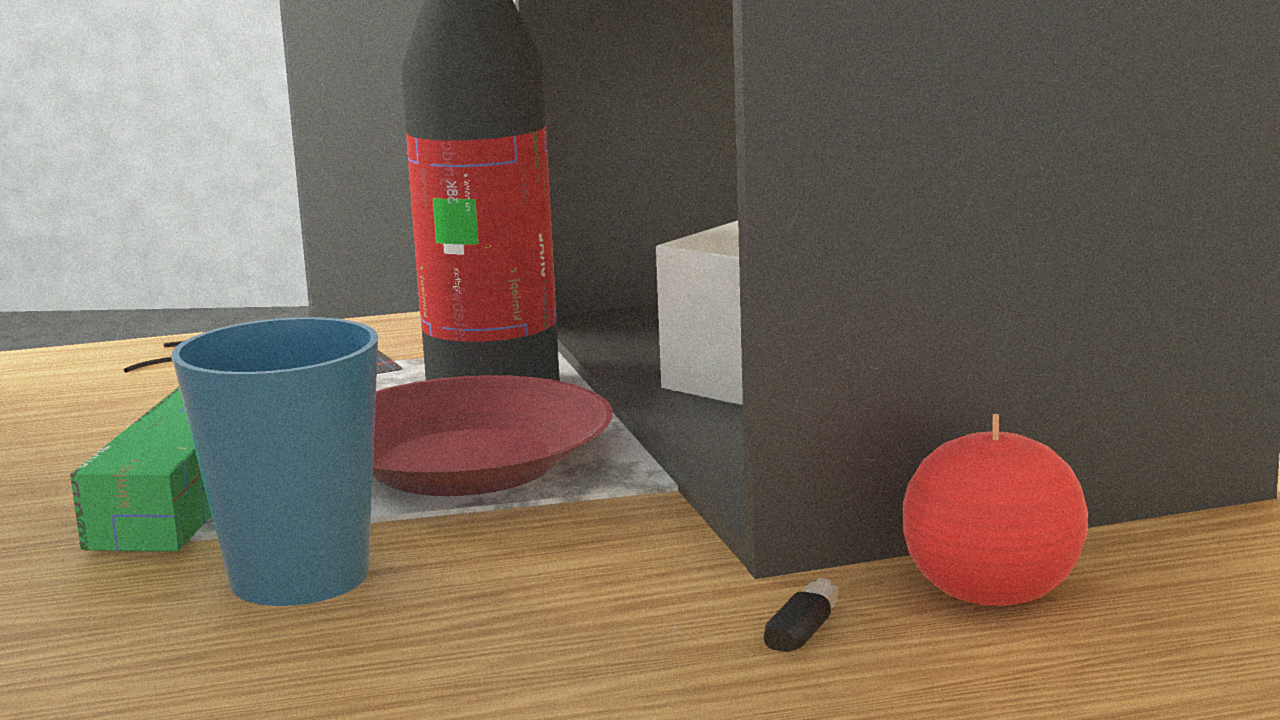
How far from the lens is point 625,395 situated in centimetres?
96.8

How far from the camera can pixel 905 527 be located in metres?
0.71

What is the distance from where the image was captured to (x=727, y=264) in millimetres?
925

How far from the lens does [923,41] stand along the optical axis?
0.71 m

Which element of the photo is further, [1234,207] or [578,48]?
[578,48]

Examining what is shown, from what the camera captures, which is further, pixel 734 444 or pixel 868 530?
pixel 734 444

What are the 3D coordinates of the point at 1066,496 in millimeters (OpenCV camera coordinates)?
(166, 53, 691)

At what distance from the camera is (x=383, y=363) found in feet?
3.52

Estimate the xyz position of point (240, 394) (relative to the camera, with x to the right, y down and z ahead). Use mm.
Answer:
(-159, 14, 706)

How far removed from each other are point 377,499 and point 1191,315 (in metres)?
0.38

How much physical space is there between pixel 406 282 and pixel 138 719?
72.71 inches

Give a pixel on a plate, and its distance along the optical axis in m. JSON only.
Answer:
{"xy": [480, 432], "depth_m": 0.930}

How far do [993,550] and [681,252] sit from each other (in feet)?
1.03

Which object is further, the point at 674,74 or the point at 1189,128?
the point at 674,74

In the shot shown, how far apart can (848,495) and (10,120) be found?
13.013 feet

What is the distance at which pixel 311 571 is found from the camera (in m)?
0.74

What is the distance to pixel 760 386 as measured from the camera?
728 mm

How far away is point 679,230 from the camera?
114.4 cm
